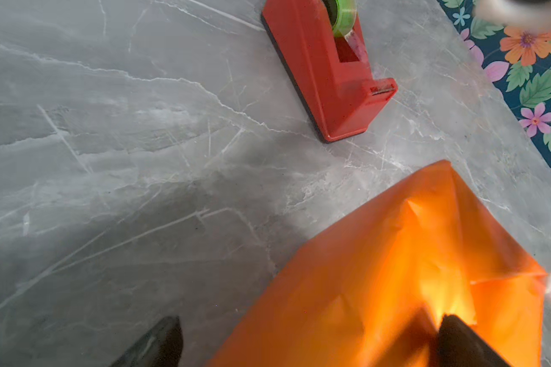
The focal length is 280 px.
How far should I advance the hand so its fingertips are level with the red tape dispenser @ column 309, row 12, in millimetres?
About 214 mm.

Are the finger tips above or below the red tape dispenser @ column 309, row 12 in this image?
Below.

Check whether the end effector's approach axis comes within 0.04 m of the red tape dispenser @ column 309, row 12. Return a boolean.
False

